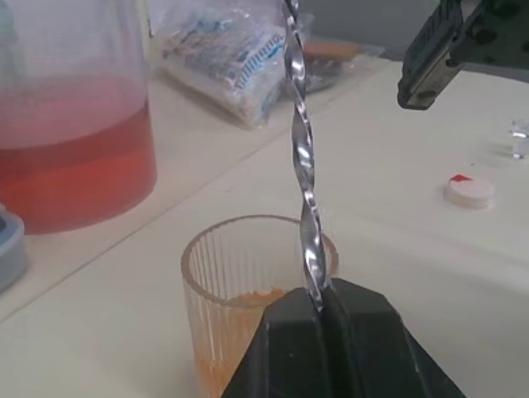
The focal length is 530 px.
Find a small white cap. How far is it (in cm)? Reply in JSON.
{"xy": [469, 191], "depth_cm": 42.6}
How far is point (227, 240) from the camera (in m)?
0.254
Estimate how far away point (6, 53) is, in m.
0.335
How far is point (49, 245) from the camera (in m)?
0.401
